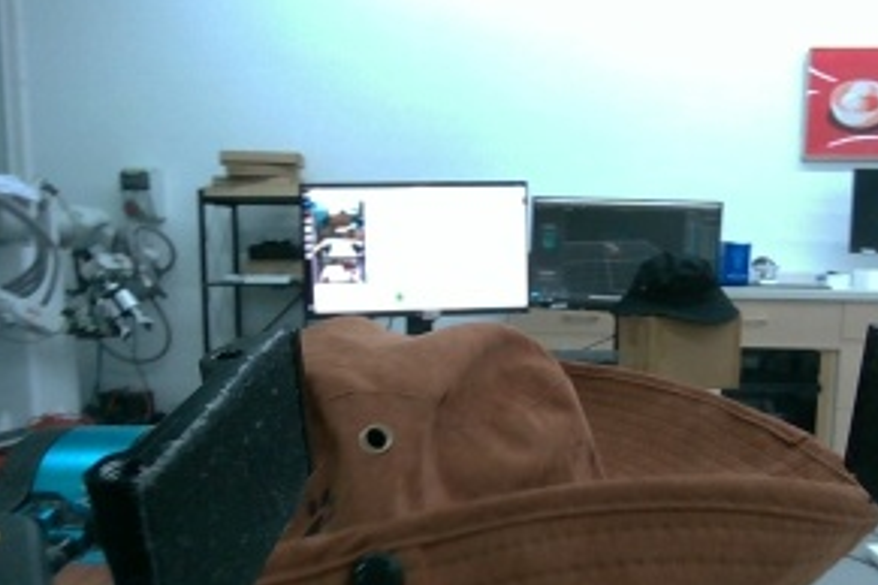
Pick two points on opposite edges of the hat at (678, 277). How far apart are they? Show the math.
True size ≈ 14.7 cm
Edges: (675, 316), (680, 256)
Apparent size = √((680 - 675)² + (316 - 256)²) = 60 px
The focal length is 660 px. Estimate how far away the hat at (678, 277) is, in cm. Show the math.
Depth = focal length × true size / apparent size = 660 × 14.7 / 60 = 161.7 cm
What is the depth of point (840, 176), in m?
2.937
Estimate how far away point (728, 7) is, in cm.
287.9
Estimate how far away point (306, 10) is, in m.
3.002
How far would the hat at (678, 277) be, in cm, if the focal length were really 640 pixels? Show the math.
Depth = focal length × true size / apparent size = 640 × 14.7 / 60 = 156.8 cm
